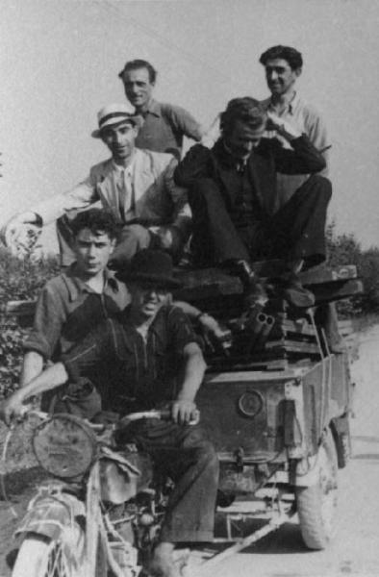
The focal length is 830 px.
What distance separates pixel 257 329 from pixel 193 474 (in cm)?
107

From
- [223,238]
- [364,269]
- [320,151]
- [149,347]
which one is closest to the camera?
[149,347]

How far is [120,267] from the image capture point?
4.46 metres

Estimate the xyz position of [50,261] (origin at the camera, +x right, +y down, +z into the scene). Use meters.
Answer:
(-1.50, -0.30, 8.92)

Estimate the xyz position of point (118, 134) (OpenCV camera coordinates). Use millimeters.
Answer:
(-457, -997, 5352)

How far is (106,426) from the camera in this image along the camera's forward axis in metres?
3.14

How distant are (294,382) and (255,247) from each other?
1.09m

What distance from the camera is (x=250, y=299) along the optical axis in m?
4.22

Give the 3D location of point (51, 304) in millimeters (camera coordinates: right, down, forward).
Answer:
(-723, 83, 4340)

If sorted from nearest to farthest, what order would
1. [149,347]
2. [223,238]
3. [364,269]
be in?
[149,347]
[223,238]
[364,269]

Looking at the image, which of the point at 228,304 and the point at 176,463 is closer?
the point at 176,463

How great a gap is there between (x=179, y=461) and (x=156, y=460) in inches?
4.5

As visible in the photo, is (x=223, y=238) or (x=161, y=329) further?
(x=223, y=238)

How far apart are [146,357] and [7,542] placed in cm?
177

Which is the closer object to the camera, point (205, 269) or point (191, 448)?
point (191, 448)

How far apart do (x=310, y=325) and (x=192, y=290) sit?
77 centimetres

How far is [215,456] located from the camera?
10.8 ft

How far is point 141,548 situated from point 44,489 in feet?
1.87

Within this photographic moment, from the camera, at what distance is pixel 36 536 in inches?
111

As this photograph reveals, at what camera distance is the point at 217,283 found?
4.46 metres

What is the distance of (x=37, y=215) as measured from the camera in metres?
5.16

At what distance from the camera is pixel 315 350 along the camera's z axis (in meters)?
4.86

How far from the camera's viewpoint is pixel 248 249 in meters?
4.91
